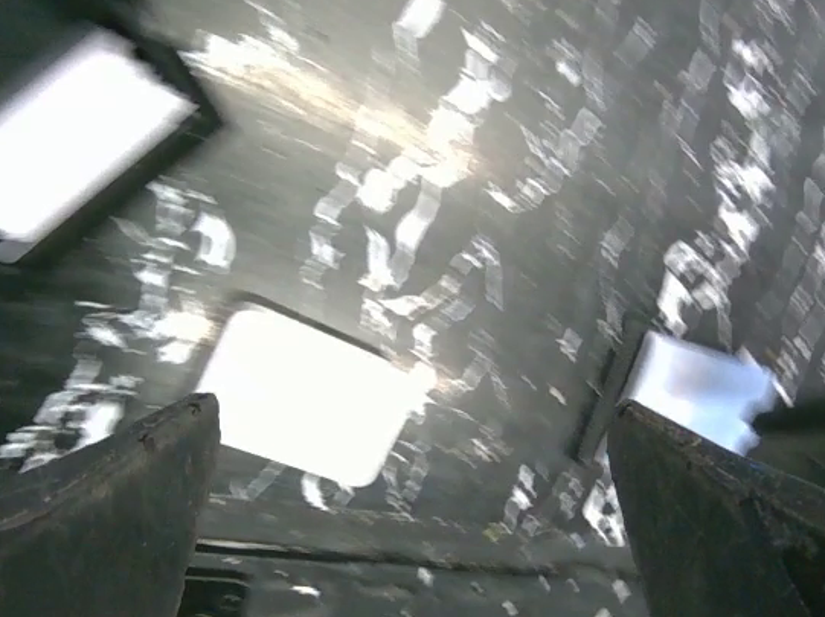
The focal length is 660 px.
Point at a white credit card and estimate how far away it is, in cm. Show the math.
Pixel: (317, 399)
Endpoints: (279, 462), (334, 336)
Size in the image = sqrt((334 - 279)^2 + (462 - 336)^2) = 137 px
Actual size: about 7.2 cm
Depth = focal length * actual size / size in the image = 660 * 7.2 / 137 = 34.7 cm
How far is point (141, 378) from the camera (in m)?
0.331
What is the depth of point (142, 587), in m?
0.110
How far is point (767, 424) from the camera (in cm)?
43.5
